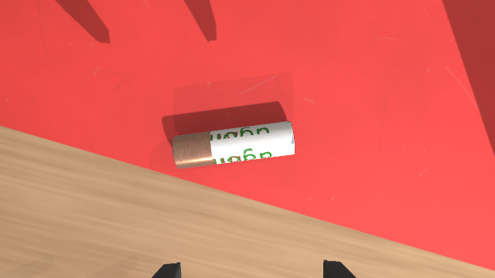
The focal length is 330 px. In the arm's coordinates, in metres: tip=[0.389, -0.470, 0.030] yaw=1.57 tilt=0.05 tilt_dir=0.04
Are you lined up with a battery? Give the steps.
Battery: pixel (233, 144)
Going straight down, the gripper lands at: (249, 171)
Offset right in the picture ≈ -0.006 m
Offset up in the picture ≈ 0.017 m
Picture right, in the arm's axes = (cos(yaw), sin(yaw)) = (cos(1.57), sin(1.57)) = (0.001, 1.000)
Picture up, in the arm's axes = (-sin(yaw), cos(yaw)) = (-1.000, 0.001)
Move = offset right × picture right + offset up × picture up = -0.006 × (0.001, 1.000) + 0.017 × (-1.000, 0.001) = (-0.017, -0.006) m
Goal = tip + move = (0.389, -0.470) + (-0.017, -0.006) = (0.372, -0.476) m
Length of the move = √((-0.017)² + (-0.006)²) = 0.018 m
Lined up (within 0.02 m)? 0.018 < 0.02, so yes
